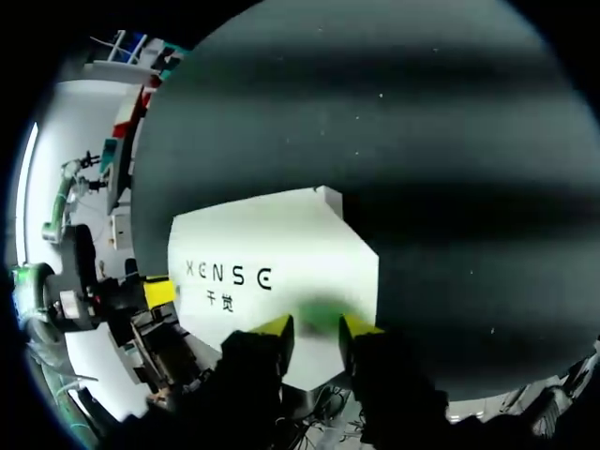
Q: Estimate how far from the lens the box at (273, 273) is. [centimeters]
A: Maybe 13.3 cm.
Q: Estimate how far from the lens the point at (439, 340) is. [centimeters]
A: Maybe 12.6 cm.
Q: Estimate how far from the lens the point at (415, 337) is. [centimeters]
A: Maybe 13.5 cm.
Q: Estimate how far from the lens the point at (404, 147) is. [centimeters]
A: Maybe 12.4 cm.
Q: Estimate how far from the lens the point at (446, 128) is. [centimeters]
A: Maybe 10.6 cm.
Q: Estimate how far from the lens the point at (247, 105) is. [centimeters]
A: Maybe 18.3 cm.
